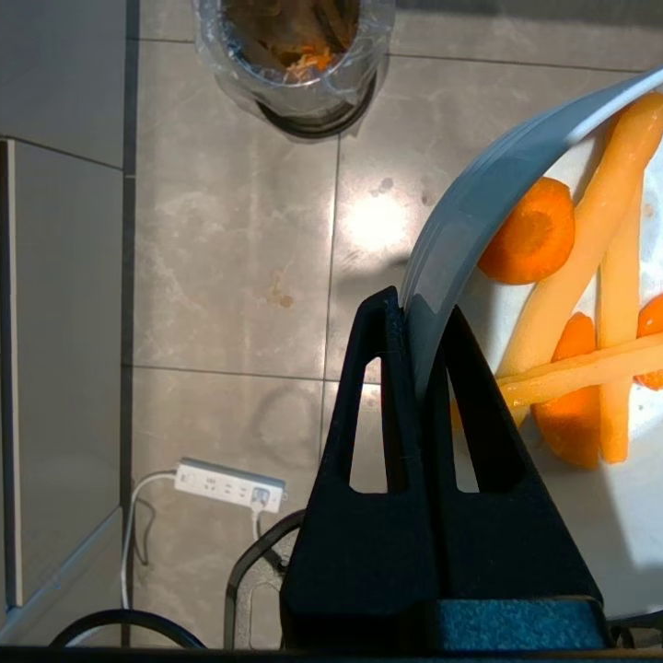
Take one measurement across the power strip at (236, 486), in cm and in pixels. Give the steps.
Real span ~ 21.3 cm
Opposite edges: (176, 472), (283, 498)
Apparent span = sqrt((283 - 176)**2 + (498 - 472)**2) = 110 px
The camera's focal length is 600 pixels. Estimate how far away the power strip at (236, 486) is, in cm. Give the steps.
Distance from the camera = focal length * real span / apparent span = 600 * 21.3 / 110 = 116.2 cm
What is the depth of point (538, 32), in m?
1.045
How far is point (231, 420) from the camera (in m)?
1.172
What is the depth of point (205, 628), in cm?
123.9
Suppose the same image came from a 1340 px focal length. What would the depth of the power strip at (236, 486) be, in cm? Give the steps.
Distance from the camera = focal length * real span / apparent span = 1340 * 21.3 / 110 = 259.5 cm
